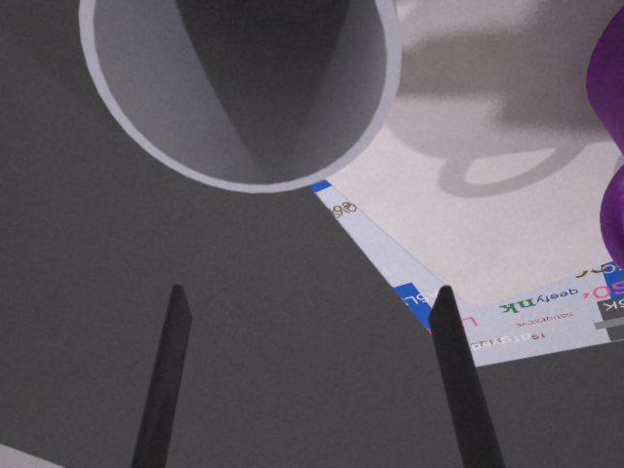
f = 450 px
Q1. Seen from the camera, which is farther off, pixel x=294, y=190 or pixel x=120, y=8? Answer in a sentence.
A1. Comparing pixel x=120, y=8 and pixel x=294, y=190, the more distant object is pixel x=294, y=190.

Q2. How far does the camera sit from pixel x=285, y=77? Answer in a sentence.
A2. The camera is separated from pixel x=285, y=77 by 0.17 m.

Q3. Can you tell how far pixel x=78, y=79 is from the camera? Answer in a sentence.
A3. The camera sees pixel x=78, y=79 at a depth of 1.14 m.

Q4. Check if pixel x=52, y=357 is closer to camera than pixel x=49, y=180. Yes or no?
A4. No

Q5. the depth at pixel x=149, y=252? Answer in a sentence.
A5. Relative to the camera, pixel x=149, y=252 sits at a depth of 1.64 m.

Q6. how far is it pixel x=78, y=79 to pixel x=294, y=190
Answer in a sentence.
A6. The actual distance between pixel x=78, y=79 and pixel x=294, y=190 is close to 0.66 m.

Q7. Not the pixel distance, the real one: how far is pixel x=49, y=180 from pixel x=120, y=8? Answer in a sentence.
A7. The straight-line distance between pixel x=49, y=180 and pixel x=120, y=8 is 1.53 m.

